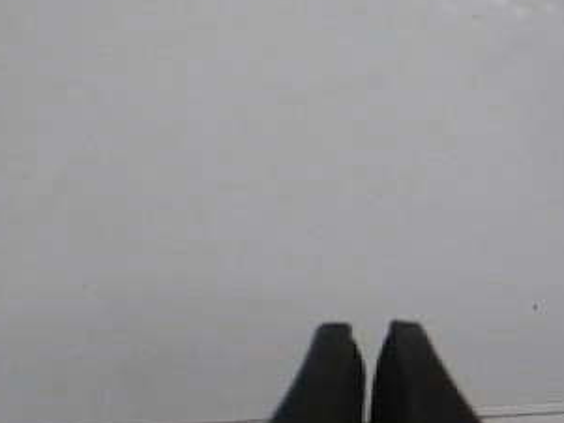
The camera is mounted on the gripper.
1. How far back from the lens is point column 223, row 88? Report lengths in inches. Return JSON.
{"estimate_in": 10.1}
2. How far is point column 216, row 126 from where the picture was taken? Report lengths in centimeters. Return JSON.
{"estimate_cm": 25.6}
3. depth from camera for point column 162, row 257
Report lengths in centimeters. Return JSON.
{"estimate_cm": 25.0}
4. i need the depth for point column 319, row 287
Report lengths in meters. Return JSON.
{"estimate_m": 0.245}
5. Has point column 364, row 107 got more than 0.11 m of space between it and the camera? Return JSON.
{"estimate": true}
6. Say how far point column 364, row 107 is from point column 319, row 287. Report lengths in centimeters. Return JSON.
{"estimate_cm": 5.1}
